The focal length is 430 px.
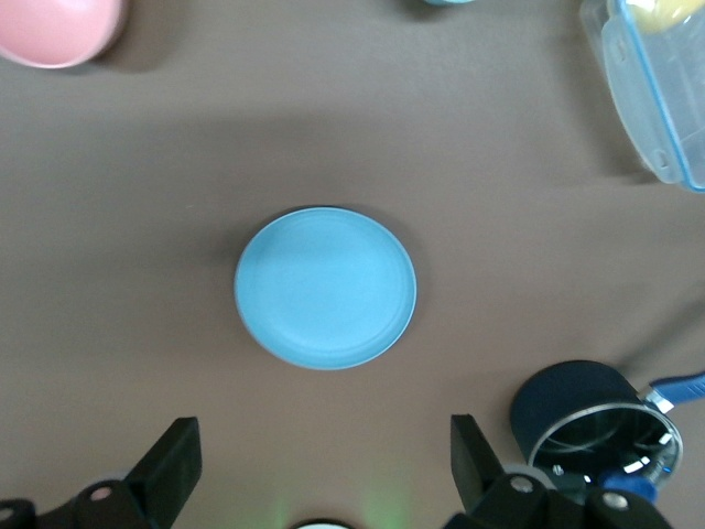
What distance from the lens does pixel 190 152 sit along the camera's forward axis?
0.432 m

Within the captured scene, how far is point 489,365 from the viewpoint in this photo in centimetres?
53.1

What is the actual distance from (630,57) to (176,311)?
50.9 centimetres

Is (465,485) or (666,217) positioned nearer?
(465,485)

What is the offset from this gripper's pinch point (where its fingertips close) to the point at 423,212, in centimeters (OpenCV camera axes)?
(8.3, -11.7, 29.1)

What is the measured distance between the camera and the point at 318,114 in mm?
416

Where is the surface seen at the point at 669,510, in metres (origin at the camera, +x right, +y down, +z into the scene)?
(0.466, 0.363, 0.629)

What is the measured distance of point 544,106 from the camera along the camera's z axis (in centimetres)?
41.0

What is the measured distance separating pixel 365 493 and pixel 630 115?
1.889ft

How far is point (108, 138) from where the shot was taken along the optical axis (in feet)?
1.402

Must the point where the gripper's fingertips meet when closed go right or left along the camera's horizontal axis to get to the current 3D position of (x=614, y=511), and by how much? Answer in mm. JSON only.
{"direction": "right", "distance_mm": 67}

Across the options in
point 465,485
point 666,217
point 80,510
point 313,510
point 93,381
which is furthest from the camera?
point 313,510

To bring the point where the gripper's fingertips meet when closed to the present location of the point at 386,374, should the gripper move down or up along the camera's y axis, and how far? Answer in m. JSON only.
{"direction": "down", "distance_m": 0.077}

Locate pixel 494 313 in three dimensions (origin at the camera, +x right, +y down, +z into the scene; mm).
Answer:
(164, 56, 502)

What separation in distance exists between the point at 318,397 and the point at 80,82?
1.430 ft

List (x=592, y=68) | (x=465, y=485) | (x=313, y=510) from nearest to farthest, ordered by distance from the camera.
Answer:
(x=465, y=485)
(x=592, y=68)
(x=313, y=510)

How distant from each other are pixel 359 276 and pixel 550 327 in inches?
9.37

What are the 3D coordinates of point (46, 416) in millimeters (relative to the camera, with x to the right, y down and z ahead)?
(-419, 203, 573)

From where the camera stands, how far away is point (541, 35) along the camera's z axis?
38.5cm

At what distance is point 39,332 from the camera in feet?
1.705

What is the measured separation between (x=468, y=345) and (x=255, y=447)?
0.327m

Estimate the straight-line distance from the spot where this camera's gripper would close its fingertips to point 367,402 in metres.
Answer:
0.411

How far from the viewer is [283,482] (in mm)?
616

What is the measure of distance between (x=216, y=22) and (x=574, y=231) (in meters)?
0.415

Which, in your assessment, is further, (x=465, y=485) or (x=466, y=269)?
(x=466, y=269)

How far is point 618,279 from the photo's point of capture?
0.481 metres

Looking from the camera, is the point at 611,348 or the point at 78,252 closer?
the point at 78,252
